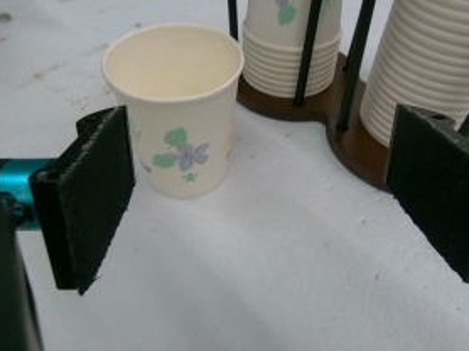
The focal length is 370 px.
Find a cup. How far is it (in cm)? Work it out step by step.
Location: (172, 66)
Endpoints: (158, 26), (220, 182)
Span in the image = sqrt((220 - 158)^2 + (182 - 26)^2) = 168 px
Real span ≈ 9.7 cm
Distance = focal length * real span / span in the image = 370 * 9.7 / 168 = 21.4 cm
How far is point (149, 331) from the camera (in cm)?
16.4
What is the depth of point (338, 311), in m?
0.169
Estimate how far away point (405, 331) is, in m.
0.162
